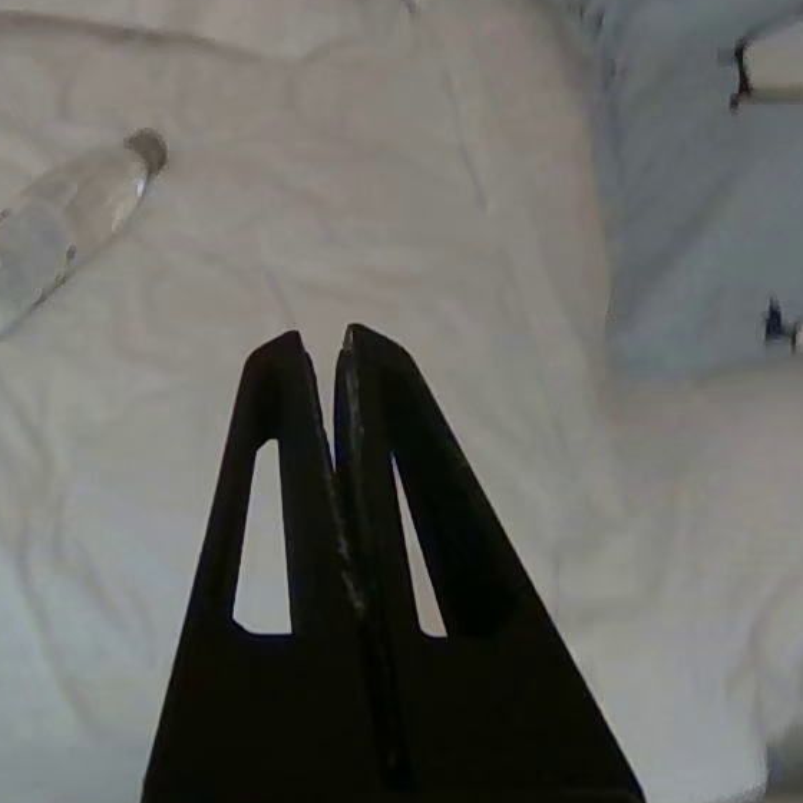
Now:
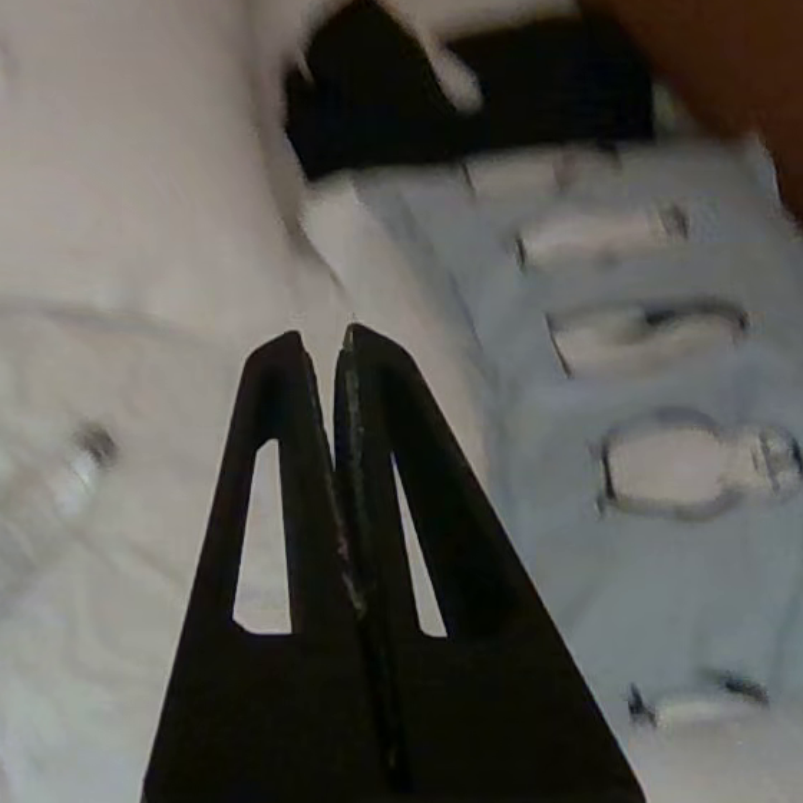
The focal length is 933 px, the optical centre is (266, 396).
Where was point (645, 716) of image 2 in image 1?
[785, 337]
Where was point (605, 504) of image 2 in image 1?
[739, 100]
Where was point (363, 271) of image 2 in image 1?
out of view
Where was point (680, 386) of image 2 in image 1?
out of view
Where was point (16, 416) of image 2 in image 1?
[59, 127]
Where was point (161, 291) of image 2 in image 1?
[215, 5]
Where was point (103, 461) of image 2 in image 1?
[155, 166]
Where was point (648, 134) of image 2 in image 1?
out of view
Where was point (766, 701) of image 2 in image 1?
out of view
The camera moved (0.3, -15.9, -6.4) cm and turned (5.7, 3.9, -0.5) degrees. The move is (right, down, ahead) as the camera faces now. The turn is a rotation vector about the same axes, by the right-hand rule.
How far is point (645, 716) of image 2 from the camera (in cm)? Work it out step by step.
In image 1: (785, 337)
Lens distortion: small
Corrected for the turn = (785, 337) rotated by (-5.7, -3.9, 0.5) degrees = (704, 434)
Shift in y = 434 - 716 = -282 px
Pixels from centre = 434 - 396 = 38 px
Depth = (focal length * move down - pixels from centre * move ahead) / shift = (933 * (-15.9) - 38 * (-6.4)) / (-282) = (-14834.7 - (-243.2)) / (-282) = -14591.5 / (-282) = 51.7 cm
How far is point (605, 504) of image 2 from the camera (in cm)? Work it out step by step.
In image 1: (739, 100)
Lens distortion: small
Corrected for the turn = (739, 100) rotated by (-5.7, -3.9, 0.5) degrees = (653, 210)
Shift in y = 210 - 504 = -294 px
Pixels from centre = 210 - 396 = -186 px
Depth = (focal length * move down - pixels from centre * move ahead) / shift = (933 * (-15.9) - (-186) * (-6.4)) / (-294) = (-14834.7 - 1190.4) / (-294) = -16025.1 / (-294) = 54.5 cm
